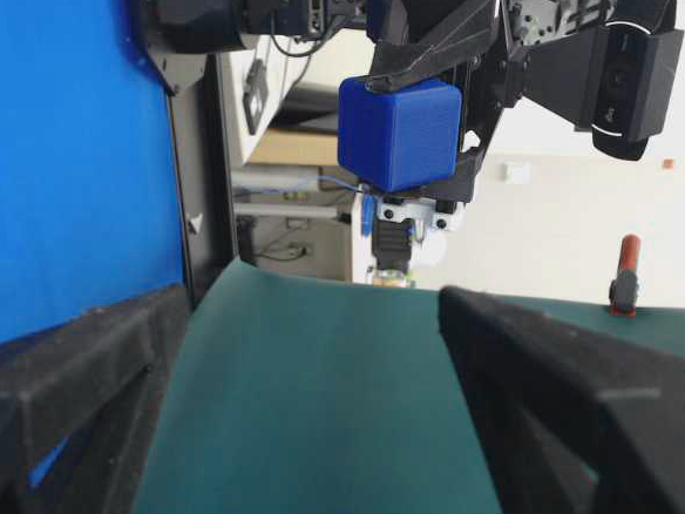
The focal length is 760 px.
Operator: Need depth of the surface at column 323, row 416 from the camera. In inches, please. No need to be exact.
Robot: about 30 inches
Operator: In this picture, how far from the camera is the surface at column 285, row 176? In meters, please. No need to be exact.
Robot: about 2.44 meters
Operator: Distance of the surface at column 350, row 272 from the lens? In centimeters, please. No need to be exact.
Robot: about 239 centimeters
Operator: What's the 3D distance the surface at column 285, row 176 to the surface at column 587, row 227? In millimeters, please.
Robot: about 1494 millimeters
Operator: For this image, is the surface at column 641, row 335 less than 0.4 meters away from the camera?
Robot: no
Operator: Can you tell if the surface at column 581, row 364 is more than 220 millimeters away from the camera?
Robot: no
